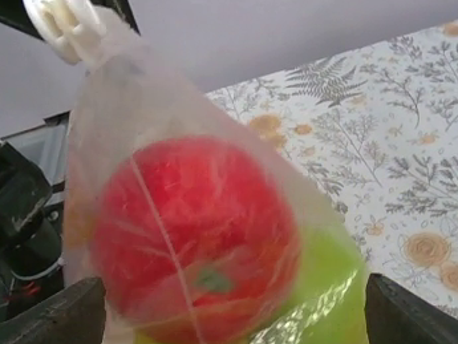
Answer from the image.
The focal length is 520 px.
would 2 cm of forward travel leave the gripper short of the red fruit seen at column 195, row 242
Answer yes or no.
no
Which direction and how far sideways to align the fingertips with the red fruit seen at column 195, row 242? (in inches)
0.4 in to the left
